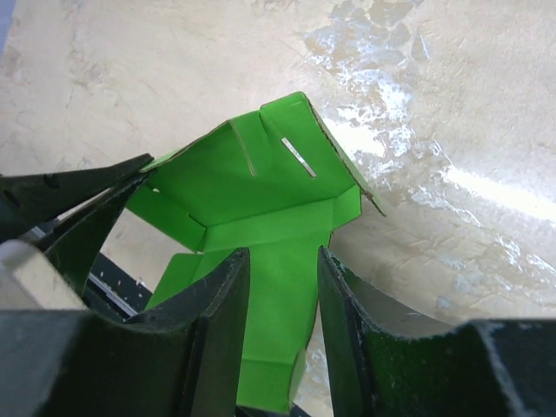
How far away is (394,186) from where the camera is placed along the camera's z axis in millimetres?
237

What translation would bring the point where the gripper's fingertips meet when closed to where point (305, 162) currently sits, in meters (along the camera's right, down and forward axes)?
(0.013, -0.047, 0.045)

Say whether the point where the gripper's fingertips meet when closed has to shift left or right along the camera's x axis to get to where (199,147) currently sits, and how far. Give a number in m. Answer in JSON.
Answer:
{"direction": "left", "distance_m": 0.049}

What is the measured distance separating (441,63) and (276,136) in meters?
0.134

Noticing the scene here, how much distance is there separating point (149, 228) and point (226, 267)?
0.252 meters

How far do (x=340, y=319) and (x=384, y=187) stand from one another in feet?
0.574

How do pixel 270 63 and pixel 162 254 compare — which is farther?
pixel 162 254

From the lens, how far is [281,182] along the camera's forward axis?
0.214 metres

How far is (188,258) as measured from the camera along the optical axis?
0.880ft

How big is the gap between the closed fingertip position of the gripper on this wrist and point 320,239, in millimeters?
65

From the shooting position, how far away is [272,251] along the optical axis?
0.746ft

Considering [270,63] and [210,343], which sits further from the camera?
[270,63]

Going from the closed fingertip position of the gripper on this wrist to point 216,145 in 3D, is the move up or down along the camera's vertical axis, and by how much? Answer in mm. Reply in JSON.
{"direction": "up", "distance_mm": 58}

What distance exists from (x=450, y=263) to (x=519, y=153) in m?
0.079

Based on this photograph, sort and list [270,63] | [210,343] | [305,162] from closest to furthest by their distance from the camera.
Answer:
[210,343] < [305,162] < [270,63]

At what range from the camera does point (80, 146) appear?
0.398 meters

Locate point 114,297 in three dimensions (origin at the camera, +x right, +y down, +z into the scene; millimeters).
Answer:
(-183, 90, 364)

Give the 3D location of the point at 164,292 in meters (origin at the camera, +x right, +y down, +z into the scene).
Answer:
(-0.086, 0.056, 0.243)

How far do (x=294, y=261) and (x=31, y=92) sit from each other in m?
0.464

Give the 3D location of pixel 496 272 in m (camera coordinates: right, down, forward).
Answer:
(0.130, 0.036, 0.208)

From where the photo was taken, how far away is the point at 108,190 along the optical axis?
183mm

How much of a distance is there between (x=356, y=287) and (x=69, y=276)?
4.38 inches

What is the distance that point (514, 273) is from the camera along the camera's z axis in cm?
20.3

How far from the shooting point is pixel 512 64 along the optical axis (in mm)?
210

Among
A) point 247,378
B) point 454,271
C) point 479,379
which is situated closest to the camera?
point 479,379

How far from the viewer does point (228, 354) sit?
9.4cm

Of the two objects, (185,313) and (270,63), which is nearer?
(185,313)
